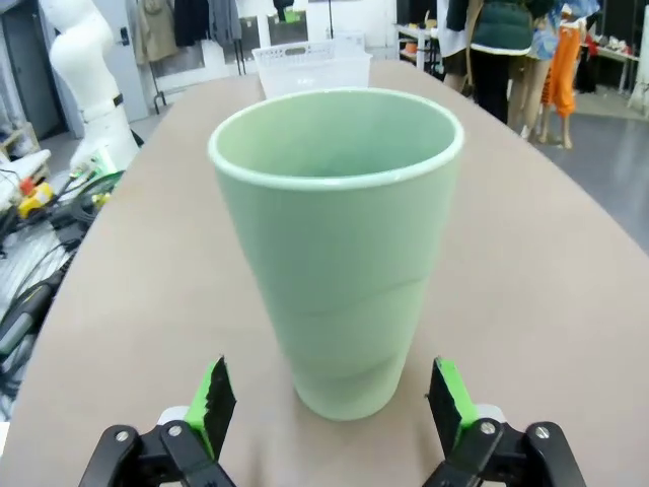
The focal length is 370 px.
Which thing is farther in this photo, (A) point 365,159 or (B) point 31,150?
(B) point 31,150

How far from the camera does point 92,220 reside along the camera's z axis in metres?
0.601

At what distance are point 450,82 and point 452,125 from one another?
235.5cm

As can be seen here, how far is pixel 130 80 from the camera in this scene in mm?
3072

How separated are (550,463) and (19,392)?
34.3 cm

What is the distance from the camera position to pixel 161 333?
0.840ft

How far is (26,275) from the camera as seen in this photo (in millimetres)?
544

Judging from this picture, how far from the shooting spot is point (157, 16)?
2.804 meters

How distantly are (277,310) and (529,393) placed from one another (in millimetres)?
171

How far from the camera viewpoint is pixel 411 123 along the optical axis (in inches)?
5.54

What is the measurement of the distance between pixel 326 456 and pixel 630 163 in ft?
10.814

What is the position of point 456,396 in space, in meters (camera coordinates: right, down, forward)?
(0.044, 0.047, 0.114)

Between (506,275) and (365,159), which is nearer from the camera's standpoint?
(365,159)

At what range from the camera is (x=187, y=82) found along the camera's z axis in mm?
3441

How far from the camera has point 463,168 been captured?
408 millimetres

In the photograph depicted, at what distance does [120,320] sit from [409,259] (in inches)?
10.01

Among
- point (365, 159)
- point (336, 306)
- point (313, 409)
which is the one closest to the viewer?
point (336, 306)

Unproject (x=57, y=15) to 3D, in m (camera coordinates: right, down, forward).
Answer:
(-0.566, -0.507, 0.498)

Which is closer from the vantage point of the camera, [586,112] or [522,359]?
[522,359]

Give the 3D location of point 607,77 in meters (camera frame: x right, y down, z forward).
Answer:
(4.030, -2.560, 3.692)

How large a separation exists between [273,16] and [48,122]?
128.67 inches

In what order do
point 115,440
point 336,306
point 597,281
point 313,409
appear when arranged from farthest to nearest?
point 597,281 > point 313,409 > point 336,306 > point 115,440

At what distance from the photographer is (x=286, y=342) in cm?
15.6
